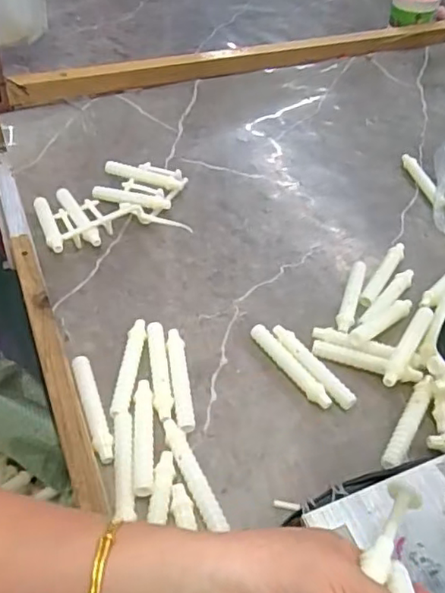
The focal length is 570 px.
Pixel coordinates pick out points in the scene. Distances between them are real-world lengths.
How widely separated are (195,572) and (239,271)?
1.155ft

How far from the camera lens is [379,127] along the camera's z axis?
2.560 ft

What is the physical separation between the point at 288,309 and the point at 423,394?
14.1cm

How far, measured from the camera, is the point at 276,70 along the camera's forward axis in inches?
32.11

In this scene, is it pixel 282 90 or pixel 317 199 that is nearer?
pixel 317 199

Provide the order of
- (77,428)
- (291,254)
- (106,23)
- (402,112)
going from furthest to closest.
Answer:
(106,23) → (402,112) → (291,254) → (77,428)

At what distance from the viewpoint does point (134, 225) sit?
24.32 inches

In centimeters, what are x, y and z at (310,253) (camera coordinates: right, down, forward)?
(9.4, -4.6, 60.7)

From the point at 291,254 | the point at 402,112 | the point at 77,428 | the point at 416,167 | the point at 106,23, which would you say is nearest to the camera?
the point at 77,428

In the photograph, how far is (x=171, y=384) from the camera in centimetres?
47.8

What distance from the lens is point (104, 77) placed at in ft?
2.43

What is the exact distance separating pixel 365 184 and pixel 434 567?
0.45 meters

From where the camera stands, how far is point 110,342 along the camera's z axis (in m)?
0.52

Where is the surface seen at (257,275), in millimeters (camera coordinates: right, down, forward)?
(35, -22, 582)

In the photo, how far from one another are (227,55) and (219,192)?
0.25 metres

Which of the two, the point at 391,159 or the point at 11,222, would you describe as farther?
the point at 391,159

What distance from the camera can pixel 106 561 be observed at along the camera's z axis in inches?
10.79

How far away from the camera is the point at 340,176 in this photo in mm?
703

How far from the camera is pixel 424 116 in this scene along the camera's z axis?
79.6 centimetres

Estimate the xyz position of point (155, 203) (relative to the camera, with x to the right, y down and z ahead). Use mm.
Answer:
(-74, -103, 625)

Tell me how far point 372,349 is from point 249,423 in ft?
0.42

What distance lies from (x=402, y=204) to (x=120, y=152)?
348 mm

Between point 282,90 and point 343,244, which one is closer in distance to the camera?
point 343,244
